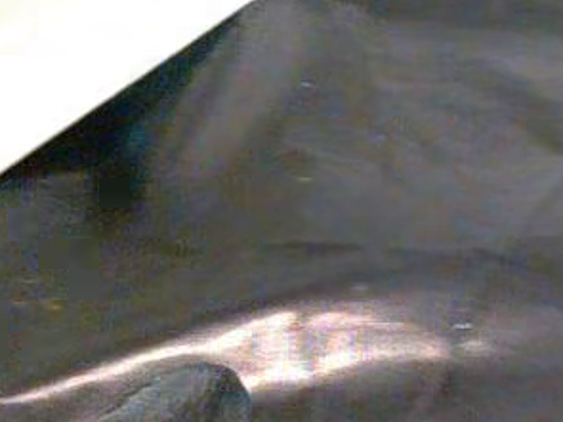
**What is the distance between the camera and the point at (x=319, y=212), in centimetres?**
About 25.4 centimetres from the camera.

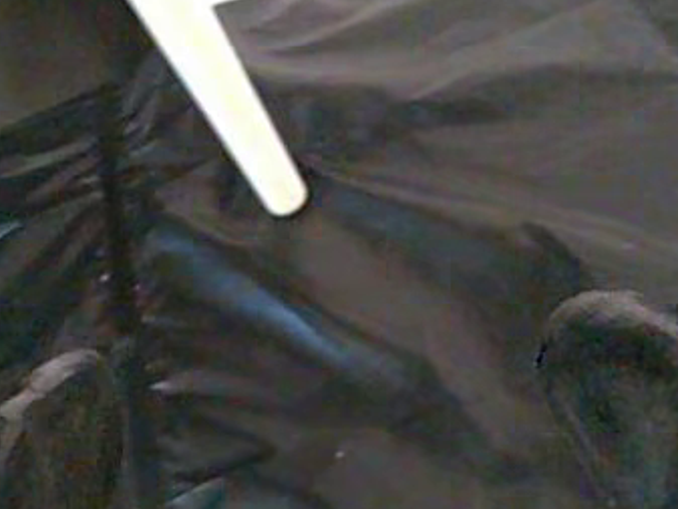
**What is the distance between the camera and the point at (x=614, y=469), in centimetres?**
About 9.2 centimetres from the camera.

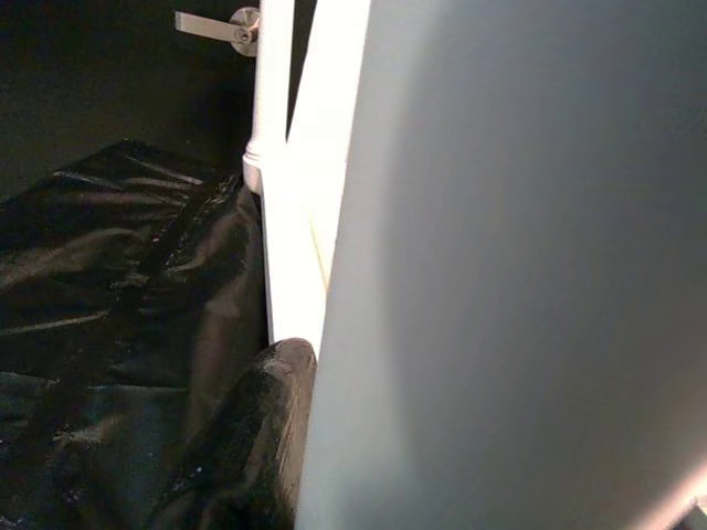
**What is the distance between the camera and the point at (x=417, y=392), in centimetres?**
About 6.2 centimetres from the camera.

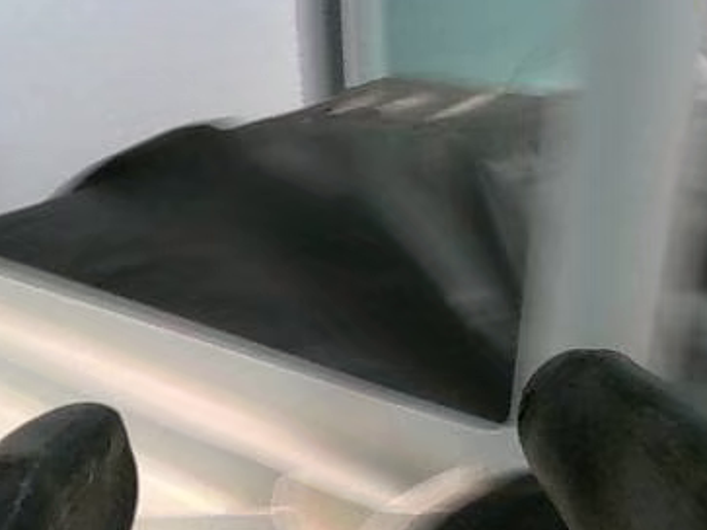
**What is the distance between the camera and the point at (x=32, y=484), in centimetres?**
About 7.0 centimetres from the camera.

